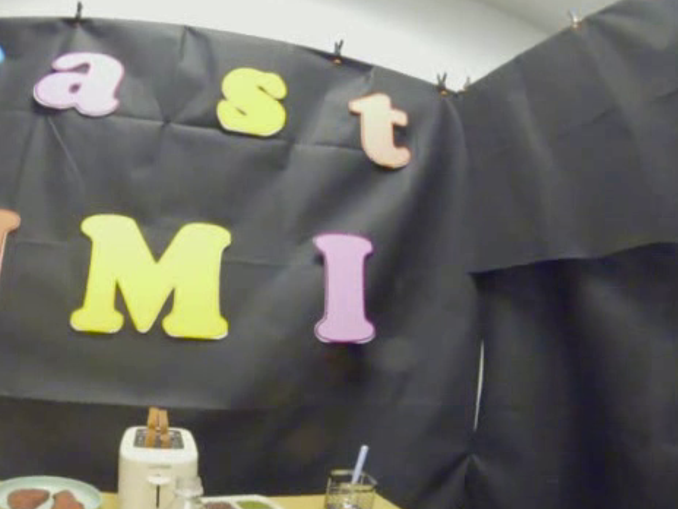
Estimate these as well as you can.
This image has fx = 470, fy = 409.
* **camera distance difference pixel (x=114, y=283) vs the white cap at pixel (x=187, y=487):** 53.2 cm
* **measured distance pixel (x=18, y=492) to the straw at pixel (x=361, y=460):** 65.3 cm
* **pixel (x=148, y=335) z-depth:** 93.1 cm
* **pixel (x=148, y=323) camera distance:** 93.8 cm
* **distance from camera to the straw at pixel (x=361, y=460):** 82.8 cm
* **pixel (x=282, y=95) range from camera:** 128.8 cm
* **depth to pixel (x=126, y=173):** 102.9 cm
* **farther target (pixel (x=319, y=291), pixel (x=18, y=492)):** Pixel (x=319, y=291)
